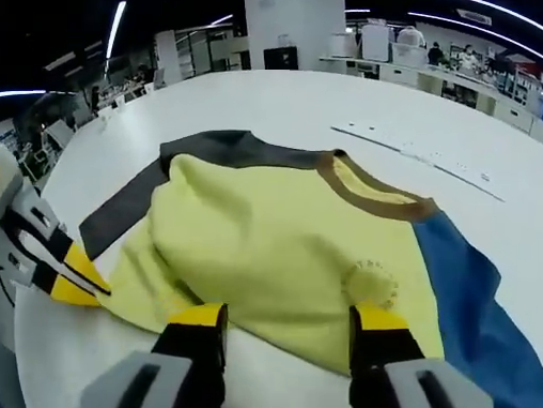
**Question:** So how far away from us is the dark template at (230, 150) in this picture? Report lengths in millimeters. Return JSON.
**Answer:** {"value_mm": 282}

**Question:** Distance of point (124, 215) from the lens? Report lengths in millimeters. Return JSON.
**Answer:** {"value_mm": 225}

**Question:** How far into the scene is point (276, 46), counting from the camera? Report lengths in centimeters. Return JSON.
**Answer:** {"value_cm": 231.6}

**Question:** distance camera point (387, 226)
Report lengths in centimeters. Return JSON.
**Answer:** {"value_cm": 16.8}

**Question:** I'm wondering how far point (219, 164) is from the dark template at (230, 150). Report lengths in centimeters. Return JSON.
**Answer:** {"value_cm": 2.8}

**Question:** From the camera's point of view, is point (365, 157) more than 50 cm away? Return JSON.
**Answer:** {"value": false}

